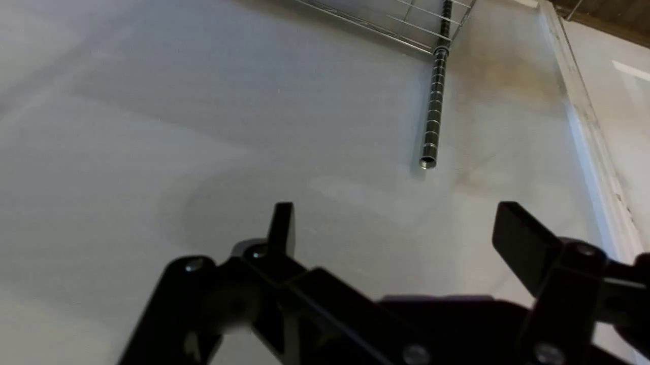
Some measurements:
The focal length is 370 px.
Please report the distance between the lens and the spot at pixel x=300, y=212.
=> It's 41.3cm away.
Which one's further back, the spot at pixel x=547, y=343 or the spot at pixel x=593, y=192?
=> Looks like the spot at pixel x=593, y=192.
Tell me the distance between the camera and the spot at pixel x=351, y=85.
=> Somewhere near 56.3cm.
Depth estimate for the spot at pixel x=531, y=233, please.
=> Close to 13.3cm.
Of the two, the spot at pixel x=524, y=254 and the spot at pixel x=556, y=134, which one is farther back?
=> That's the spot at pixel x=556, y=134.
